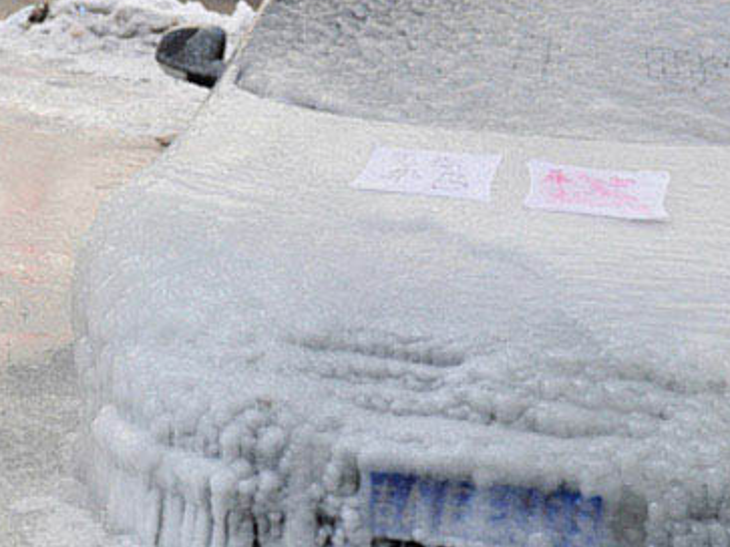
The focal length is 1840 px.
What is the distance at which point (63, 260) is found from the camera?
5.66 m

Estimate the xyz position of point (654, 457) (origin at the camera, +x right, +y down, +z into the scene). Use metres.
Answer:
(0.49, 0.31, 3.15)

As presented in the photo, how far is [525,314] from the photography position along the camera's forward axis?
10.9 ft

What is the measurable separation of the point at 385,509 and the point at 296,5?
173cm

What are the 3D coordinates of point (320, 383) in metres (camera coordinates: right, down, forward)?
(-0.08, 0.19, 3.26)

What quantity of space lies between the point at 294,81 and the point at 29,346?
108 centimetres

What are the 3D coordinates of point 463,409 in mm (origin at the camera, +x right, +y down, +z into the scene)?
(170, 234, 3197)

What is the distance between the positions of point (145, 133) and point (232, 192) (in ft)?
12.6

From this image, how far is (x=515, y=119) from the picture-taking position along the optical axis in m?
4.18

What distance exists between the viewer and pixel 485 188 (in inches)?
150

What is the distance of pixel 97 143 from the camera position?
728 centimetres

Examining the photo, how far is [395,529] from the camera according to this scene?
3285 millimetres

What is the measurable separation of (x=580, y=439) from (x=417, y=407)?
28 cm

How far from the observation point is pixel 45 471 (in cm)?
400

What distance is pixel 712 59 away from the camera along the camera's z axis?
439 cm

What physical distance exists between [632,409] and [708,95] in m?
1.32

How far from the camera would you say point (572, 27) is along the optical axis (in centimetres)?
445

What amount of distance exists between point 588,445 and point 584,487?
72mm
